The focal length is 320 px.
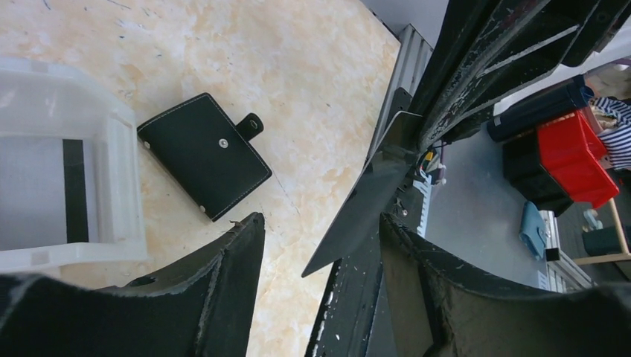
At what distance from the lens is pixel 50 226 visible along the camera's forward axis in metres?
0.23

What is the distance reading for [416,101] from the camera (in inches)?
5.26

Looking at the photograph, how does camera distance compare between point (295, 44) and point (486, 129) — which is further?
point (486, 129)

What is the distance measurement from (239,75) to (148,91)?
0.349ft

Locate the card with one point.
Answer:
(364,201)

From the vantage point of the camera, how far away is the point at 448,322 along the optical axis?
67 millimetres

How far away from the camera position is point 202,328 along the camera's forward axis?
71mm

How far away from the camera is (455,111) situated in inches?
5.38

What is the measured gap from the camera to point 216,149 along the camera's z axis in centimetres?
30.1

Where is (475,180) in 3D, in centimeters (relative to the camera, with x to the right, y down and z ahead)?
(30.4, 0.4, 62.8)

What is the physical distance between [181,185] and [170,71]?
0.12m

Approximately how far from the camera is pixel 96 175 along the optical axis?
25.3cm

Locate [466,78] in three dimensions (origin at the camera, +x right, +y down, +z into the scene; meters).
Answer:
(0.055, -0.038, 0.121)

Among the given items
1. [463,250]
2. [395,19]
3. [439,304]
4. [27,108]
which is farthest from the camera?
[395,19]

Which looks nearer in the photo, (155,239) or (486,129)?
(155,239)

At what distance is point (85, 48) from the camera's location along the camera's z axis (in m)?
0.28

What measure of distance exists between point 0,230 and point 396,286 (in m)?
0.26

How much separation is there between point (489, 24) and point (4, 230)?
30.0 centimetres
